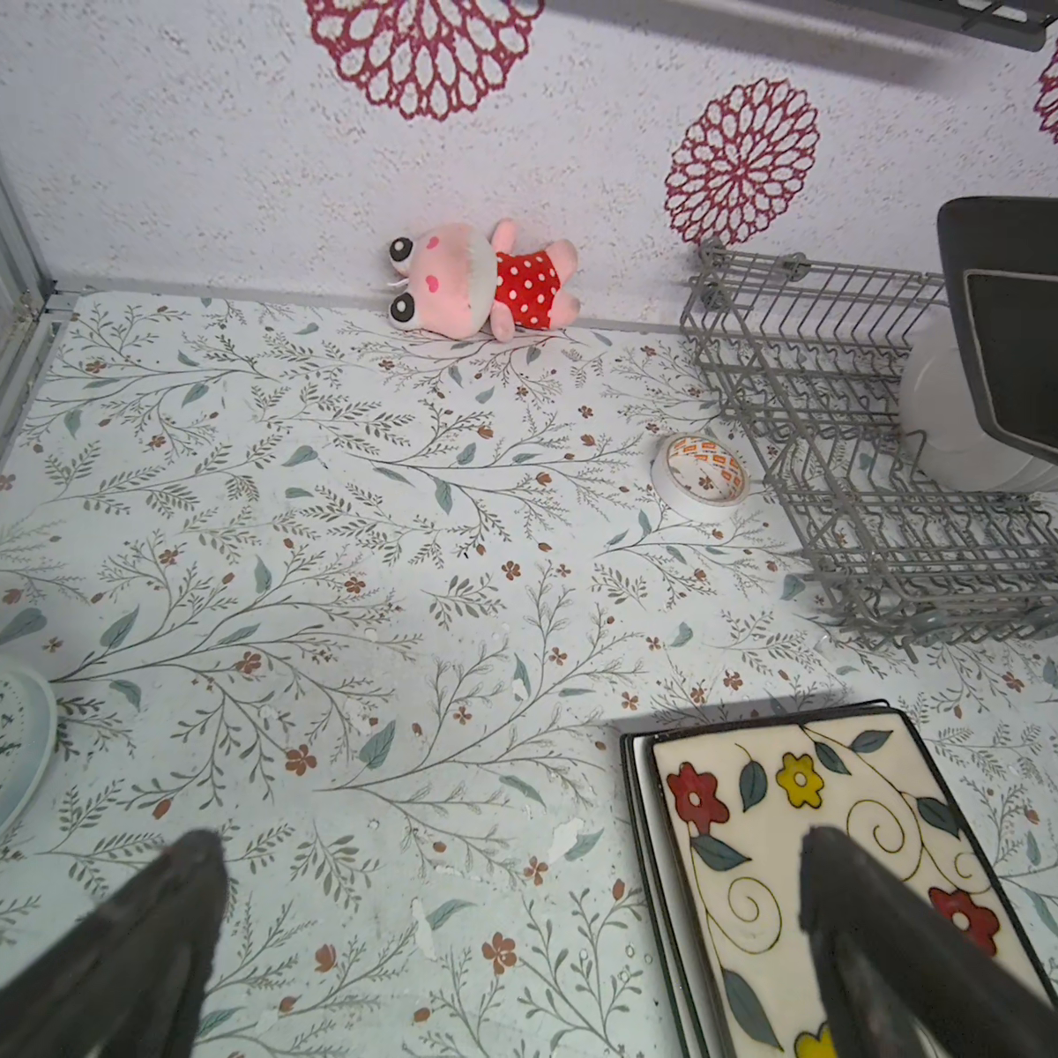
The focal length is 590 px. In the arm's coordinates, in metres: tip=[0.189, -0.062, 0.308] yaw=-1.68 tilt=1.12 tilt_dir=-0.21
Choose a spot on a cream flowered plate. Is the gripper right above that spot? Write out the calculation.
Cream flowered plate: pixel (765, 780)
Going straight down, the gripper lands at: (411, 962)
Gap right in the image: about 0.225 m
Gap up in the image: about 0.091 m
Image right, in the arm's axes = (cos(yaw), sin(yaw)) = (cos(-1.68), sin(-1.68)) = (-0.109, -0.994)
Image up, in the arm's axes = (-sin(yaw), cos(yaw)) = (0.994, -0.109)
Move = gap right * image right + gap up * image up = 0.225 * (-0.109, -0.994) + 0.091 * (0.994, -0.109) = (0.066, -0.234) m
Target = tip + move = (0.189, -0.062) + (0.066, -0.234) = (0.255, -0.296) m
Distance to move = sqrt(0.066^2 + (-0.234)^2) = 0.243 m
Lined up (within 0.02 m)? 0.243 >= 0.02, so no
